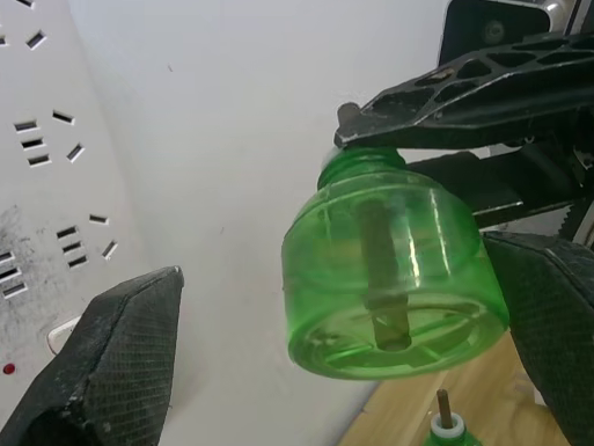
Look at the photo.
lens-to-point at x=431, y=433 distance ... 32.2 cm
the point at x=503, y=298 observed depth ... 9.0 cm
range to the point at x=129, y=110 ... 22.6 cm
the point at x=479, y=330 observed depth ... 9.1 cm
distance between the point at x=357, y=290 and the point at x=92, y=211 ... 14.5 cm
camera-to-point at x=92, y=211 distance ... 19.1 cm
